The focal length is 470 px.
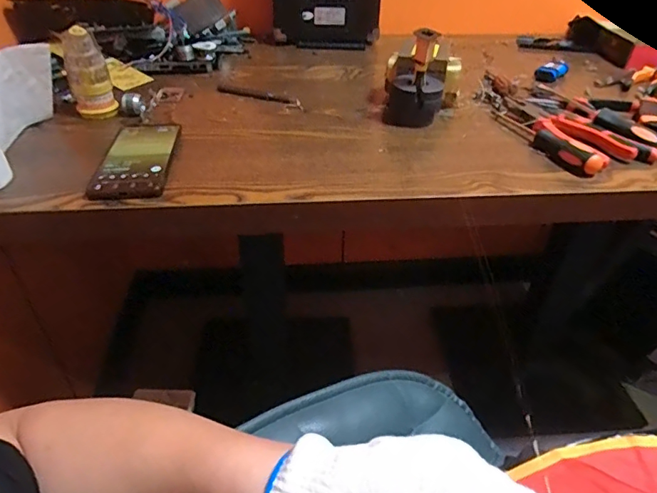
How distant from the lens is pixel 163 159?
1.682ft

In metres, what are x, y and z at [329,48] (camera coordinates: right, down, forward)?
(0.002, -0.363, 0.864)

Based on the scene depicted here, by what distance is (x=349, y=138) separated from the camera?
0.583 metres

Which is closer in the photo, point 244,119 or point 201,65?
point 244,119

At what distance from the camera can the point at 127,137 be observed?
0.552 metres

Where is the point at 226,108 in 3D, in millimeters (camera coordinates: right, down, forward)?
(-137, -185, 631)

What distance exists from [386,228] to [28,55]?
1.010 m

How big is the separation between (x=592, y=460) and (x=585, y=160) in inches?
12.01

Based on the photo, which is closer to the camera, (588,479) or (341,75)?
(588,479)

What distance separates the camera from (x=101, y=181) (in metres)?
0.476

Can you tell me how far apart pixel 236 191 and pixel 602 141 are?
0.440 metres

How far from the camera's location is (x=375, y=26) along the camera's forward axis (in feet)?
2.827

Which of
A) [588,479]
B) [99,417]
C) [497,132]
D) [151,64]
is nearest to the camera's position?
[99,417]

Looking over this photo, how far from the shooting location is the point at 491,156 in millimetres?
552

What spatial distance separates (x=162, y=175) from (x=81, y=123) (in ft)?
0.753

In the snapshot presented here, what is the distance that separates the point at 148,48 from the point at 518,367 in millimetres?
1033

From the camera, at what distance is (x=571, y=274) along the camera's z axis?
1051mm

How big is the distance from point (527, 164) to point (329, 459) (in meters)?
0.425

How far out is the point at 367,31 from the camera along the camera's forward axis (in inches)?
34.15

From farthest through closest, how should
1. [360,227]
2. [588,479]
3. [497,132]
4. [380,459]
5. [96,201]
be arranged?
[360,227]
[497,132]
[96,201]
[588,479]
[380,459]

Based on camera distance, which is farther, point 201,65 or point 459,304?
point 459,304

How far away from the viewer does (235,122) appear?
1.976 feet

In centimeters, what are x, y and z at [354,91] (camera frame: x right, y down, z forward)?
(3.9, -23.1, 70.4)
